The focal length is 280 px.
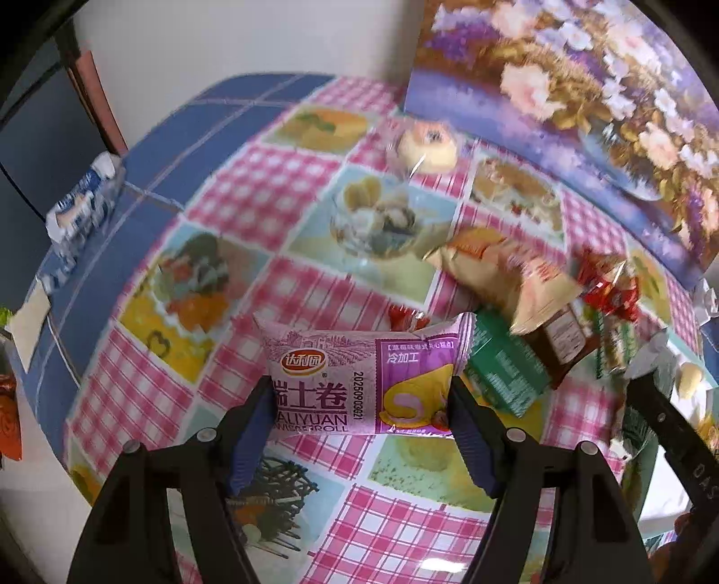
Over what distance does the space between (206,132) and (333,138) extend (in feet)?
0.674

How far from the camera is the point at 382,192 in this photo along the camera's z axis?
23.9 centimetres

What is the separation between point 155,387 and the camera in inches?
6.49

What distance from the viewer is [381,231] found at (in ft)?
0.724

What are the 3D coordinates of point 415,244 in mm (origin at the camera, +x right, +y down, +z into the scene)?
(46, -52, 216)

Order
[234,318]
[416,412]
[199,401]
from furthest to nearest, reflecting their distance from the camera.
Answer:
1. [234,318]
2. [199,401]
3. [416,412]

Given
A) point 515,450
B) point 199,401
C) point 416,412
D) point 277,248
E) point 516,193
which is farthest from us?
point 516,193

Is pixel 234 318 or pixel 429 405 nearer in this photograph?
pixel 429 405

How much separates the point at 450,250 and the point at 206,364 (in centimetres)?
19.3

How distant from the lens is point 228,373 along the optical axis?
17.3cm

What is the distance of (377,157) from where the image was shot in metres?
0.261

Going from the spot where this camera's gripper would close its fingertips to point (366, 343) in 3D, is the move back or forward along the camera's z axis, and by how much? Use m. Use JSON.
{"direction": "back", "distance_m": 0.022}

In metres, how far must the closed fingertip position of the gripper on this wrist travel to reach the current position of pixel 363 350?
0.029

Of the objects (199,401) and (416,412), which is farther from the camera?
(199,401)

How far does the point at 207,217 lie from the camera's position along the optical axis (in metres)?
0.228

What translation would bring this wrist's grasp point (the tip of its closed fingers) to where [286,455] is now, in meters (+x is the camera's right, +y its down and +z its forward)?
(-0.045, 0.059, 0.023)

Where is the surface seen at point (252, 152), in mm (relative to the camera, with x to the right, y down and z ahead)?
(-124, -181, 268)

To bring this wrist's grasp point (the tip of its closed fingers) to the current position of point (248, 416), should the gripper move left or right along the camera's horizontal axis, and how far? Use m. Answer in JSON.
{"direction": "left", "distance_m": 0.036}

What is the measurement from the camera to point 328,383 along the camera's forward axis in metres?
0.104

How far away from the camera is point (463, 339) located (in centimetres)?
11.4

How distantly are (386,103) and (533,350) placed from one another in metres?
0.369

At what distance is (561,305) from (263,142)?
1.127 ft

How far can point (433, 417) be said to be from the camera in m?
0.101

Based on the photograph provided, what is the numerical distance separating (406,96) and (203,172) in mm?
277

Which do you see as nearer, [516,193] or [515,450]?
[515,450]

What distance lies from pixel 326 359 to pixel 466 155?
29.3 centimetres

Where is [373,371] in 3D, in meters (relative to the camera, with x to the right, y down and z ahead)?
(0.006, 0.024, 0.104)
